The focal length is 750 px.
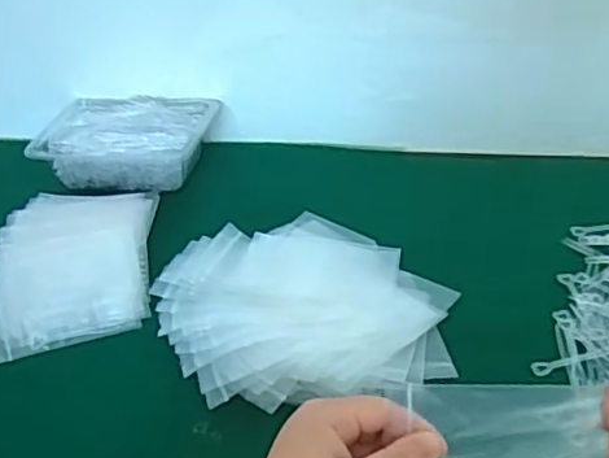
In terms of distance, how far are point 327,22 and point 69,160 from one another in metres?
0.304

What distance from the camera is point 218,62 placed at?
0.821 metres

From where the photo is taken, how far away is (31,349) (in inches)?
22.51

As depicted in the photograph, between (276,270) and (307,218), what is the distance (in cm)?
9.4

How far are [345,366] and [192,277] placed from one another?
0.529 ft

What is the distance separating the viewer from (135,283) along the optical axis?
592 millimetres

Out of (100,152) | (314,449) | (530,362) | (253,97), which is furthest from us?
(253,97)

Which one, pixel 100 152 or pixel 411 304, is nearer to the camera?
pixel 411 304

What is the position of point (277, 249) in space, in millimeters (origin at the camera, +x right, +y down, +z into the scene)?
(-23, 18, 630)

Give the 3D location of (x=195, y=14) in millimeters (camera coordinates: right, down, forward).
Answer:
(-124, -238, 844)

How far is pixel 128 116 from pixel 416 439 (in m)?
0.495

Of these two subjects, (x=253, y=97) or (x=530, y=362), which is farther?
(x=253, y=97)

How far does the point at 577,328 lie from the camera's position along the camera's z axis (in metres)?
0.553

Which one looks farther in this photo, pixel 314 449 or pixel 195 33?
pixel 195 33

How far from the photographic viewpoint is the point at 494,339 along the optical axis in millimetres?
555

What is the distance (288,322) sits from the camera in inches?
21.44

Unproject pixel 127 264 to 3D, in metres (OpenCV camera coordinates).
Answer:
(-0.145, 0.028, 0.598)

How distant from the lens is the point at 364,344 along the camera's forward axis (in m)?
0.521

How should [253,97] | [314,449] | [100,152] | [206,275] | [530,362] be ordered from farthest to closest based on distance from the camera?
[253,97] > [100,152] > [206,275] > [530,362] > [314,449]

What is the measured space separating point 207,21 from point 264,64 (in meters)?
0.092

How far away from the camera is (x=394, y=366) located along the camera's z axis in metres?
0.514

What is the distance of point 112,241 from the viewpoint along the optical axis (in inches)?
24.03

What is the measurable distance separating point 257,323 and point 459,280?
168mm
